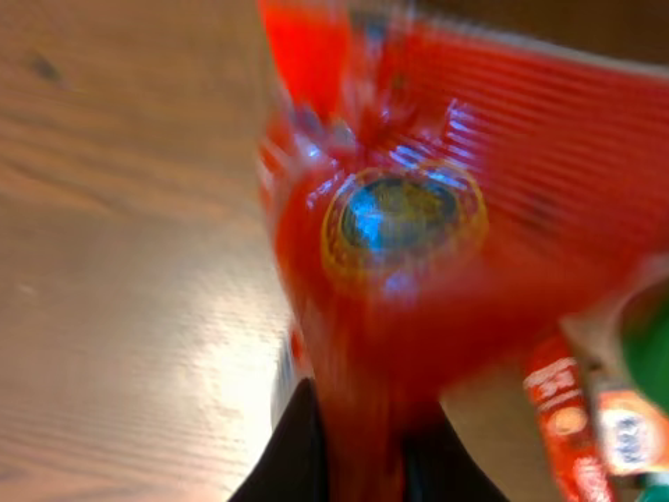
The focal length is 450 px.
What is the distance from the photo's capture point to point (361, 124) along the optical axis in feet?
0.771

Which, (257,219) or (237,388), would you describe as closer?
(257,219)

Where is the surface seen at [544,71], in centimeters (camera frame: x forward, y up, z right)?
(22.4, 9.1, 10.7)

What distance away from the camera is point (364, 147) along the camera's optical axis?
236 mm

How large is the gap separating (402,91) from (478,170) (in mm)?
58

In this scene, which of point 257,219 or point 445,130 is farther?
point 257,219

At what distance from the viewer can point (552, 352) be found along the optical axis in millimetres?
250

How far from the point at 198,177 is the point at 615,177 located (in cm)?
22.3

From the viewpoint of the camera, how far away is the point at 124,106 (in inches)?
9.65

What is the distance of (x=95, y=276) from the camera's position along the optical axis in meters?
0.268

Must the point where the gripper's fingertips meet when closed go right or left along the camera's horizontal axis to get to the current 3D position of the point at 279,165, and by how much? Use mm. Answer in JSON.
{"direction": "left", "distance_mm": 33}

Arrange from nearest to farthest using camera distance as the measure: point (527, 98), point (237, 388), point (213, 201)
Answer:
point (527, 98)
point (213, 201)
point (237, 388)

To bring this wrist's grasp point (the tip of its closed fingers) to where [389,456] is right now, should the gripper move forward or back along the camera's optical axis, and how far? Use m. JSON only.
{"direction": "back", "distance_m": 0.031}

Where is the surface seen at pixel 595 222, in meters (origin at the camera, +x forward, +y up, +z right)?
(0.236, 0.015, 0.140)

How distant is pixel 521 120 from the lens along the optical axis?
0.230 metres

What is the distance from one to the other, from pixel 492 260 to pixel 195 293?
0.169m

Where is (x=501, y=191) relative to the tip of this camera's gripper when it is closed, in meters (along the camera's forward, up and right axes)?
(0.143, 0.066, 0.085)

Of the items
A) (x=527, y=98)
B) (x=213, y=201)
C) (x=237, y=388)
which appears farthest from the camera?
(x=237, y=388)

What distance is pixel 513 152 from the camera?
9.18 inches

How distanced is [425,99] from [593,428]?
0.207 metres

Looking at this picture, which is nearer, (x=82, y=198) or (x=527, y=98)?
(x=527, y=98)

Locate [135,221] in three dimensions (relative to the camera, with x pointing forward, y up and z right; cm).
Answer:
(25.9, 1.7, -11.2)

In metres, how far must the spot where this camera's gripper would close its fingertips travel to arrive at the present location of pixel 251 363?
0.189

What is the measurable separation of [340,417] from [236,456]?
245 millimetres

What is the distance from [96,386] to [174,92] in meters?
0.185

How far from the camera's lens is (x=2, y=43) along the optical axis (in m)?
0.243

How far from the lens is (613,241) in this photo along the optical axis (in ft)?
0.778
